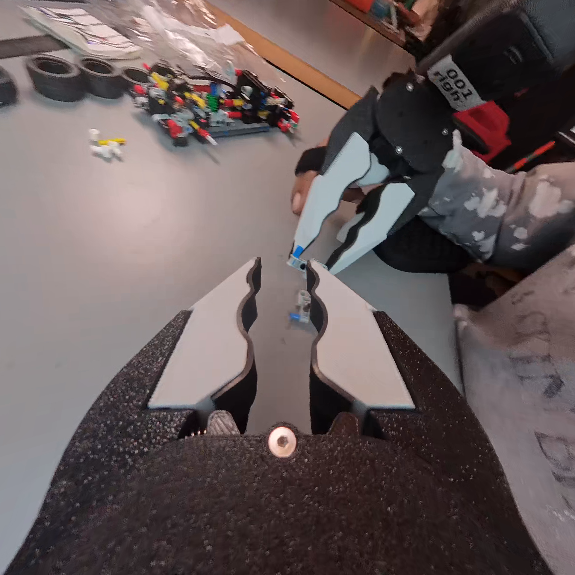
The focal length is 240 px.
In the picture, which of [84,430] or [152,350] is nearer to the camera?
[84,430]

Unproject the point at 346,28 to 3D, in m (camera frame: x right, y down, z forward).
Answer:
(0.219, -0.967, 0.902)

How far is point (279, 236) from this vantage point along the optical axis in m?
0.264

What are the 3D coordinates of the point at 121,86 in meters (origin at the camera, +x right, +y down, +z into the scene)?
(-0.194, -0.234, 0.281)

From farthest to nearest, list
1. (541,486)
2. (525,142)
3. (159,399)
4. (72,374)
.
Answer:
(525,142), (541,486), (72,374), (159,399)

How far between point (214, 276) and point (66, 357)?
0.355 feet

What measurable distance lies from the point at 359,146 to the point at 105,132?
0.848 ft

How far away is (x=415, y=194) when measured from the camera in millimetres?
193

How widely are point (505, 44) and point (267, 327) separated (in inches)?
8.43

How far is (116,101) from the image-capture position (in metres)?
0.281

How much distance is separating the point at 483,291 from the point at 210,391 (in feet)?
1.572

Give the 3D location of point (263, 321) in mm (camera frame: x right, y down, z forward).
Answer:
(-20, 29, 204)

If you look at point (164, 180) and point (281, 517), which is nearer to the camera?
point (281, 517)

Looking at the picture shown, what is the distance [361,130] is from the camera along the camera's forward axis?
177 mm

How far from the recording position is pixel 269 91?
12.95 inches

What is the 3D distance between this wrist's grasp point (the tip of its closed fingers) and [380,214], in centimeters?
9.3

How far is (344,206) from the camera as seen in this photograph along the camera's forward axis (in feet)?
1.114

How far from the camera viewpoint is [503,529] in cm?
4.3

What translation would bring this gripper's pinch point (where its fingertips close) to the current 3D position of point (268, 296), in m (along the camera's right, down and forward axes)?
(-0.017, 0.022, 0.066)

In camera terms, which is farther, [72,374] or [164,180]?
[164,180]

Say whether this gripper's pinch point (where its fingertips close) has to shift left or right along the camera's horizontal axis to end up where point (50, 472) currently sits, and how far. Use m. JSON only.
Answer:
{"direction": "left", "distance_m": 0.118}

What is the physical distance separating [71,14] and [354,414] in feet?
1.870

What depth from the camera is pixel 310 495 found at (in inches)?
1.74

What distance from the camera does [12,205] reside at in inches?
7.07

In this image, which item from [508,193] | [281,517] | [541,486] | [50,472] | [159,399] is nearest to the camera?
[281,517]

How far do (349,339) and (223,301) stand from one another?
0.052m

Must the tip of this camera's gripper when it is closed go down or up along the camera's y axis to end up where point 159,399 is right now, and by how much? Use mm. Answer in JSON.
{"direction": "down", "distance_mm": 44}
